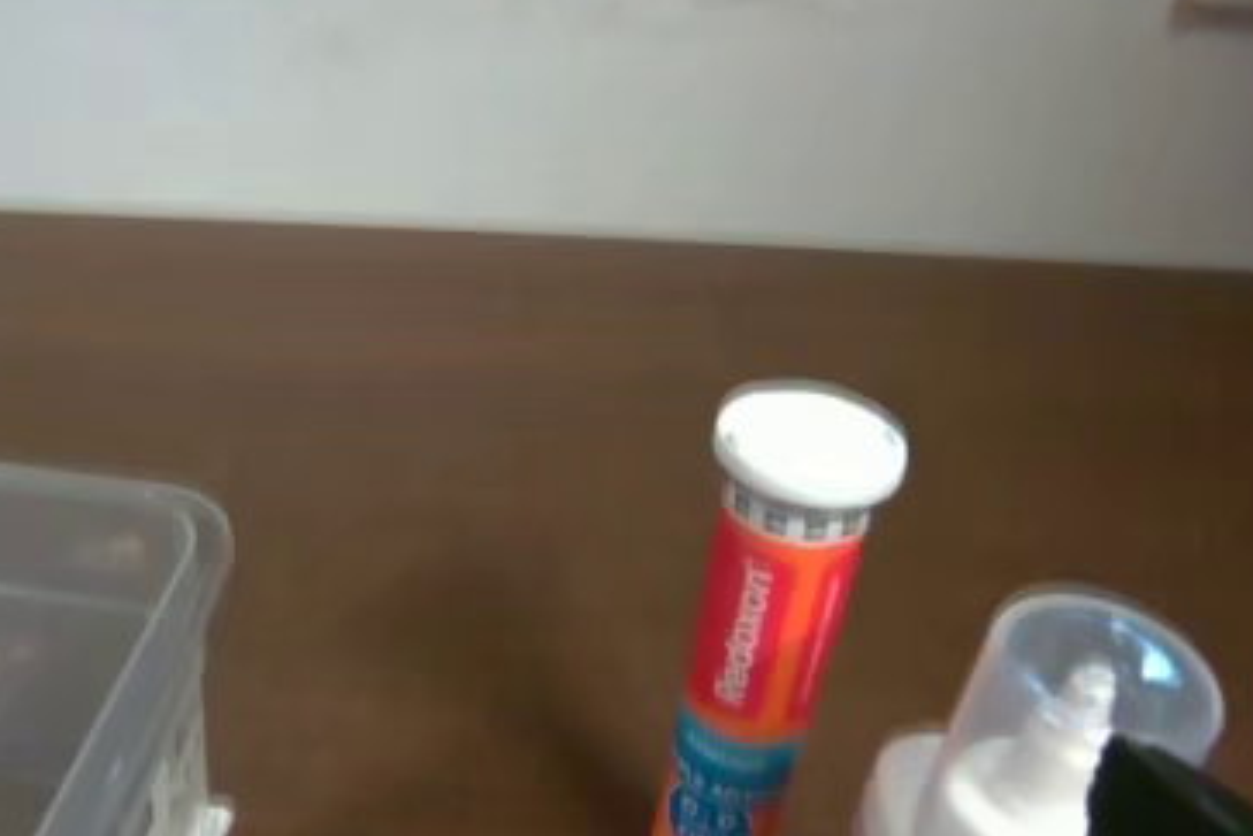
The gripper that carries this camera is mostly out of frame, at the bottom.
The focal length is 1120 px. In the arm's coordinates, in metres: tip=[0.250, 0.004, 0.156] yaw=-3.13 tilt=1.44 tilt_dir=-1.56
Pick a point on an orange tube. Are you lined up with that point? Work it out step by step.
Orange tube: at (761, 658)
Spot straight below the gripper: below the picture
Error right in the picture ~ 0.058 m
Error up in the picture ~ 0.094 m
Picture right, in the arm's axes = (cos(yaw), sin(yaw)) = (cos(-3.13), sin(-3.13)) = (-1.000, -0.012)
Picture up, in the arm's axes = (-sin(yaw), cos(yaw)) = (0.012, -1.000)
Move = error right * picture right + error up * picture up = 0.058 * (-1.000, -0.012) + 0.094 * (0.012, -1.000) = (-0.057, -0.095) m
New position = tip + move = (0.250, 0.004) + (-0.057, -0.095) = (0.193, -0.091) m
Distance to move = sqrt((-0.057)**2 + (-0.095)**2) = 0.111 m
Lined up (within 0.02 m)? 0.111 >= 0.02, so no
